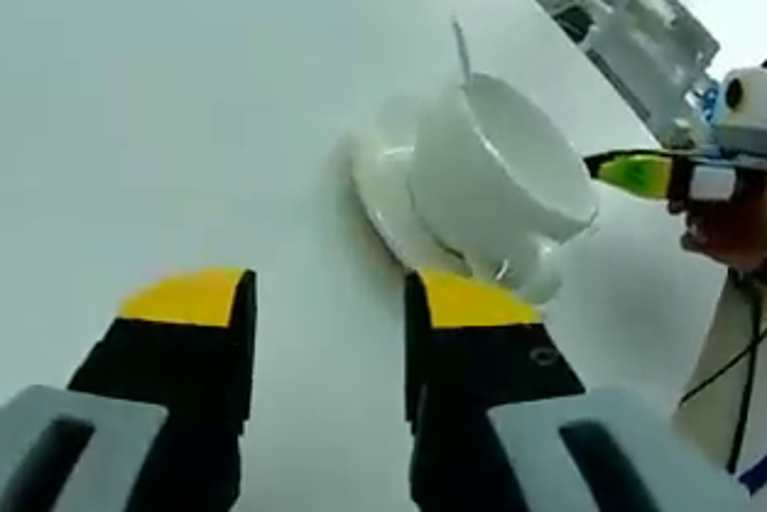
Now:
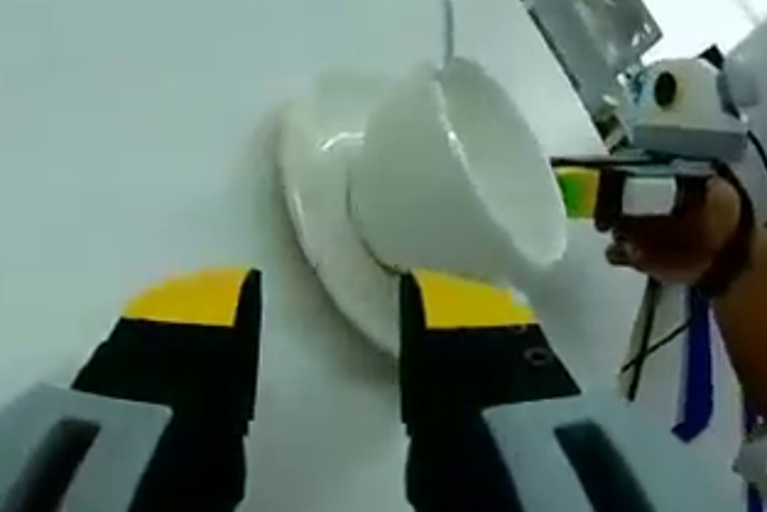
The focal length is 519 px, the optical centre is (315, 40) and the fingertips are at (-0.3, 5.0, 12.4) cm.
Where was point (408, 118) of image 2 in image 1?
[440, 124]
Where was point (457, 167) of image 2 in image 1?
[490, 159]
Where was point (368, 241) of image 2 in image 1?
[435, 232]
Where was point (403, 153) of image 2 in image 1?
[443, 154]
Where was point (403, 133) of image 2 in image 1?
[439, 137]
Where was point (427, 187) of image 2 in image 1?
[470, 179]
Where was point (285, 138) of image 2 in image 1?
[356, 159]
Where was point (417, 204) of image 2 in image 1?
[467, 196]
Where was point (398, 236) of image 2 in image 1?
[459, 225]
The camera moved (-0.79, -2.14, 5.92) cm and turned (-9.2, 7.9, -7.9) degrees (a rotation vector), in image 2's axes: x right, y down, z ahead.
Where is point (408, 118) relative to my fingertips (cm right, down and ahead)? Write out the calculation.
In image 1: (440, 124)
Lens distortion: small
With the camera's turn undone = (440, 124) rotated by (9.2, -7.9, 7.9) degrees = (359, 50)
Parallax in y = 50 - 118 = -68 px
Pixels from centre = 50 - 40 = 10 px
Depth = (focal length · move down - pixels from centre · move ahead) / parallax = (519 · (-2.14) - 10 · 5.92) / (-68) = (-1110.66 - 59.2) / (-68) = -1169.86 / (-68) = 17.2 cm
Right of the camera = (x - centre x) · depth / focal length = (408 - 315) · 17.2 / 519 = 3.1 cm
Down from the camera = (y - centre y) · depth / focal length = (118 - 40) · 17.2 / 519 = 2.6 cm
Offset = (right, down, depth) - fingertips = (3.1, 2.6, 17.2) - (-0.3, 5.0, 12.4) = (3.4, -2.4, 4.8) cm
Is that point where the fingertips would close? no
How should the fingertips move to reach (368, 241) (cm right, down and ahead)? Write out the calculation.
In image 1: (435, 232)
Lens distortion: noticeable, but triangulation still works here
With the camera's turn undone = (435, 232) rotated by (9.2, -7.9, 7.9) degrees = (338, 148)
Parallax in y = 148 - 241 = -93 px
Pixels from centre = 148 - 40 = 108 px
Depth = (focal length · move down - pixels from centre · move ahead) / parallax = (519 · (-2.14) - 108 · 5.92) / (-93) = (-1110.66 - 639.36) / (-93) = -1750.02 / (-93) = 18.8 cm
Right of the camera ≈ 2.0 cm
Down from the camera ≈ 7.7 cm
Offset = (right, down, depth) - fingertips = (2.0, 7.7, 18.8) - (-0.3, 5.0, 12.4) = (2.3, 2.7, 6.4) cm
Is that point where the fingertips would close? no
